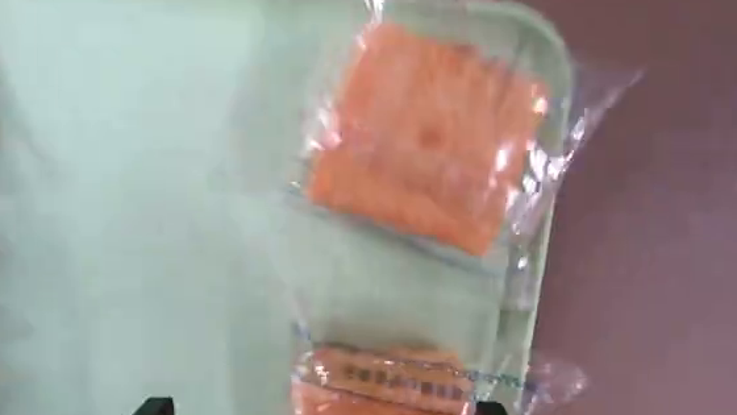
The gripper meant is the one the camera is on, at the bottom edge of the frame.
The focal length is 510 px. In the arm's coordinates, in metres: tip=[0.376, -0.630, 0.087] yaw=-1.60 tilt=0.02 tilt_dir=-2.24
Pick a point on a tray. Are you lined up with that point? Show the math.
Tray: pixel (132, 266)
Going straight down, the gripper lands at: (337, 325)
Error right in the image ≈ -0.096 m
Error up in the image ≈ 0.028 m
Image right, in the arm's axes = (cos(yaw), sin(yaw)) = (cos(-1.60), sin(-1.60)) = (-0.029, -1.000)
Image up, in the arm's axes = (-sin(yaw), cos(yaw)) = (1.000, -0.029)
Move = error right × image right + error up × image up = -0.096 × (-0.029, -1.000) + 0.028 × (1.000, -0.029) = (0.031, 0.095) m
Goal = tip + move = (0.376, -0.630) + (0.031, 0.095) = (0.407, -0.535) m
Length of the move = √(0.031² + 0.095²) = 0.100 m
Lined up (within 0.02 m)? 0.100 ≥ 0.02, so no
